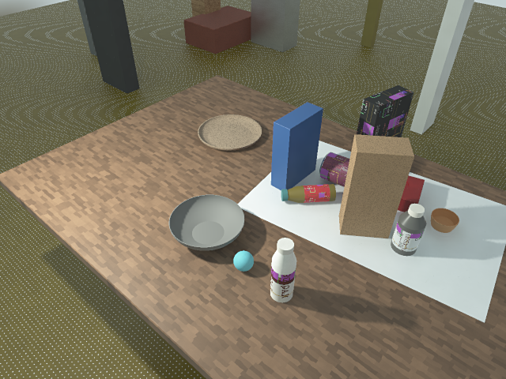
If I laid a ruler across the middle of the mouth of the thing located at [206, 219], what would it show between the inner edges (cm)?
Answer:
Approximately 16.7cm.
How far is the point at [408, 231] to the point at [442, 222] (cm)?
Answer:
Approximately 17.1cm.
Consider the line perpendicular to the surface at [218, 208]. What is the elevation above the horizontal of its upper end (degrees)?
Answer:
Approximately 52 degrees.
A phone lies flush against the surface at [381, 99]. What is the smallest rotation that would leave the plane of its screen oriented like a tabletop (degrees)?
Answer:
Approximately 0 degrees.
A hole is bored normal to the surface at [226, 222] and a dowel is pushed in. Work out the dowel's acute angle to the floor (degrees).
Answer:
Approximately 63 degrees.
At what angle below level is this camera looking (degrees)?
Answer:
Approximately 40 degrees.
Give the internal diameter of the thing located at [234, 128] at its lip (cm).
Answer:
Approximately 19.0cm.
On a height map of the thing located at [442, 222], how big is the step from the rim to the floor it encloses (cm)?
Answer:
Approximately 2.1cm.
